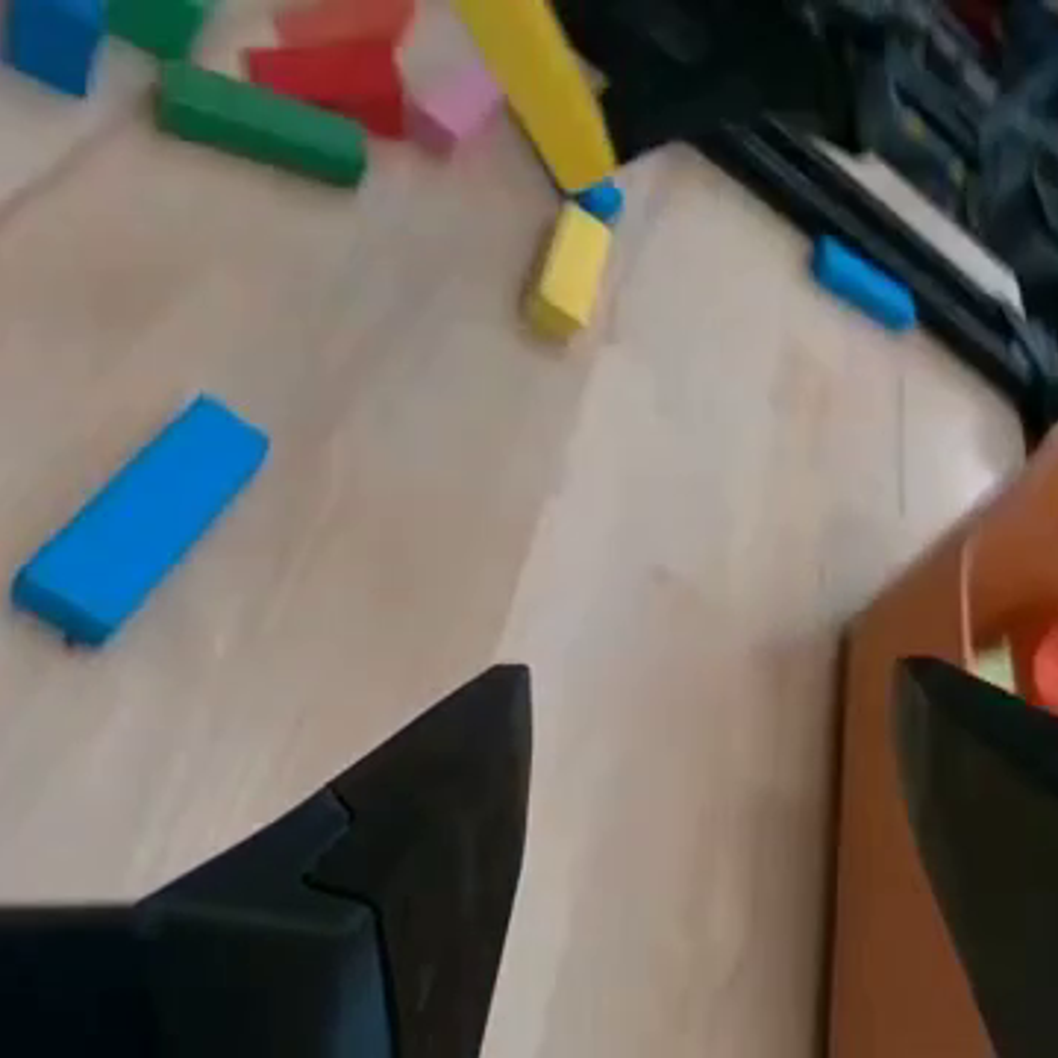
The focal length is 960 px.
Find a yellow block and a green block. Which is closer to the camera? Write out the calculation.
Yellow block: at (533, 45), depth ≈ 21.7 cm
Green block: at (221, 113), depth ≈ 33.0 cm
Comparison: 21.7 < 33.0
Answer: yellow block
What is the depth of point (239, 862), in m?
0.063
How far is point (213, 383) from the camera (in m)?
0.292
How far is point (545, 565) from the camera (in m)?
0.335
